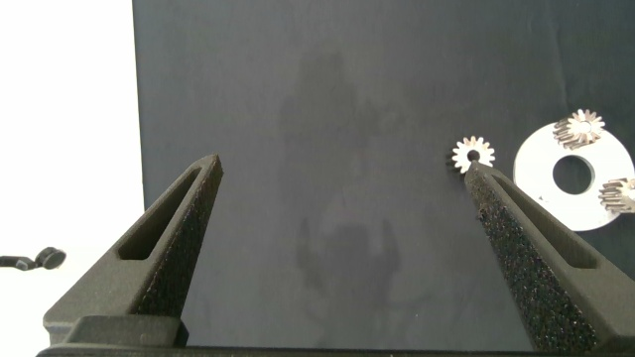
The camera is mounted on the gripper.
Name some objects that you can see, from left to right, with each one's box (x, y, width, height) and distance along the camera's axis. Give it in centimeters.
black plastic part: [44, 155, 178, 189]; 7.4 cm
small metal gear: [451, 136, 44, 38]; 40.0 cm
black plastic part: [465, 162, 170, 191]; 7.2 cm
white ring plate: [513, 123, 122, 108]; 40.2 cm
small metal gear: [554, 109, 51, 41]; 38.0 cm
small metal gear: [599, 178, 36, 35]; 37.8 cm

